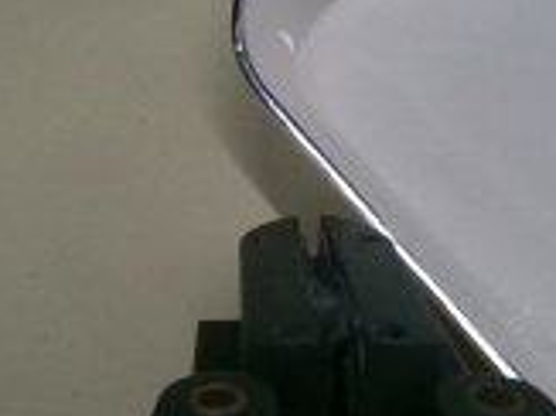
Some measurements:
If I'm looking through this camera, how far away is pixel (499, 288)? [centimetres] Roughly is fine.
~12 cm
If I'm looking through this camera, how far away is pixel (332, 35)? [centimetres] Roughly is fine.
~15 cm
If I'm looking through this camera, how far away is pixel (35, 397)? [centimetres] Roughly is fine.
~12 cm
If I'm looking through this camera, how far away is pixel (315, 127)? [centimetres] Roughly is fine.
~14 cm
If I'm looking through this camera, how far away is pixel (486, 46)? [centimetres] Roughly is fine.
~14 cm
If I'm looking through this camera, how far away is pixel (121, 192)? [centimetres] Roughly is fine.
~14 cm
